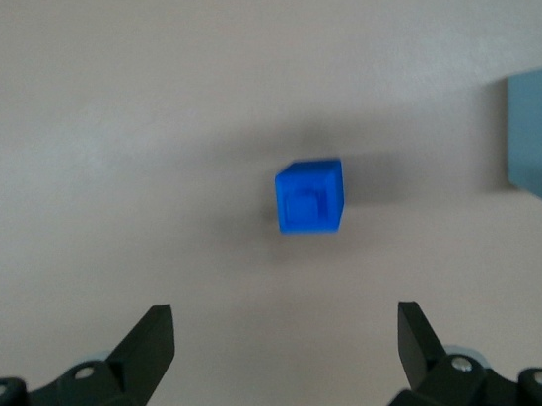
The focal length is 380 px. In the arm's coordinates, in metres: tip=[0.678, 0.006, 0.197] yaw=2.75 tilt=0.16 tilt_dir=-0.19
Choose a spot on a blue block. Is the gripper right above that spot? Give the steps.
Blue block: pixel (309, 196)
Going straight down, the gripper lands at: (327, 215)
Error right in the image ≈ -0.012 m
Error up in the image ≈ 0.014 m
Image right, in the arm's axes = (cos(yaw), sin(yaw)) = (cos(2.75), sin(2.75)) = (-0.924, 0.382)
Image up, in the arm's axes = (-sin(yaw), cos(yaw)) = (-0.382, -0.924)
Move = error right × image right + error up × image up = -0.012 × (-0.924, 0.382) + 0.014 × (-0.382, -0.924) = (0.006, -0.018) m
Goal = tip + move = (0.678, 0.006) + (0.006, -0.018) = (0.684, -0.012) m
Distance to move = √(0.006² + (-0.018)²) = 0.019 m
Lined up (within 0.02 m)? 0.019 < 0.02, so yes
